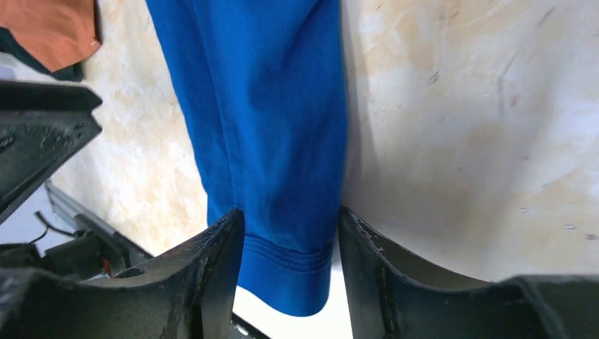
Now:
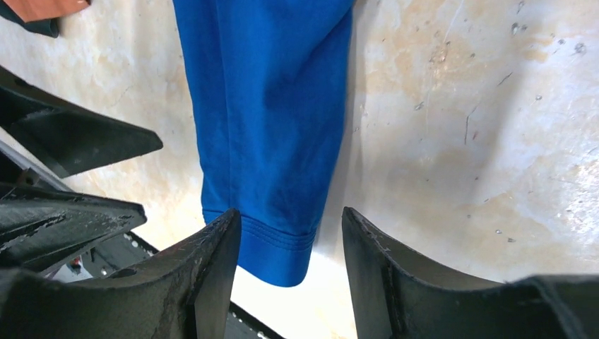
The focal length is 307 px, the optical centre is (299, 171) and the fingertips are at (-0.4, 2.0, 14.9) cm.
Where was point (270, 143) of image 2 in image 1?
[267, 149]
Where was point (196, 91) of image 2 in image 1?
[186, 104]
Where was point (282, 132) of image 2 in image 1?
[276, 134]
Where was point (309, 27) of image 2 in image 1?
[287, 7]
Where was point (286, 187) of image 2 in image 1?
[289, 197]
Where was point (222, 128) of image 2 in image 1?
[219, 141]
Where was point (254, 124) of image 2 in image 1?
[245, 130]
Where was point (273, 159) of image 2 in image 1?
[272, 167]
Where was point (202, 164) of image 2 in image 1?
[204, 184]
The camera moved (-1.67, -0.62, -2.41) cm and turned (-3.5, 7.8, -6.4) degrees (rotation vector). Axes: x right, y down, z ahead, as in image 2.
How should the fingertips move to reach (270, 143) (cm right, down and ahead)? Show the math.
Match in image 1: (267, 149)
Lens distortion: small
Corrected for the turn = (267, 149) rotated by (3.5, -7.8, 6.4) degrees = (227, 123)
Parallax in x = 227 − 270 = -43 px
Pixels from centre = 227 − 299 = -72 px
Depth = (focal length × move right − pixels from centre × move ahead) ÷ parallax = (307 × (-1.67) − (-72) × (-2.41)) ÷ (-43) = (-512.69 − 173.52) ÷ (-43) = -686.21 ÷ (-43) = 16.0 cm
Right of the camera = (x − centre x) × depth ÷ focal length = (270 − 299) × 16.0 ÷ 307 = -1.5 cm
Down from the camera = (y − centre y) × depth ÷ focal length = (143 − 171) × 16.0 ÷ 307 = -1.5 cm
From the fingertips = (right, down, depth) − fingertips = (-1.5, -1.5, 16.0) − (-0.4, 2.0, 14.9) = (-1.1, -3.5, 1.1) cm
Between the fingers? no
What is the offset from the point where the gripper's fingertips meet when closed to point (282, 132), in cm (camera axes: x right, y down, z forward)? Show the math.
Match in image 1: (276, 134)
Lens distortion: small
Corrected for the turn = (276, 134) rotated by (3.5, -7.8, 6.4) degrees = (238, 109)
Parallax in x = 238 − 282 = -44 px
Pixels from centre = 238 − 299 = -61 px
Depth = (focal length × move right − pixels from centre × move ahead) ÷ parallax = (307 × (-1.67) − (-61) × (-2.41)) ÷ (-44) = (-512.69 − 147.01) ÷ (-44) = -659.7 ÷ (-44) = 15.0 cm
Right of the camera = (x − centre x) × depth ÷ focal length = (282 − 299) × 15.0 ÷ 307 = -0.8 cm
Down from the camera = (y − centre y) × depth ÷ focal length = (132 − 171) × 15.0 ÷ 307 = -1.9 cm
From the fingertips = (right, down, depth) − fingertips = (-0.8, -1.9, 15.0) − (-0.4, 2.0, 14.9) = (-0.4, -3.9, 0.1) cm
Between the fingers? no
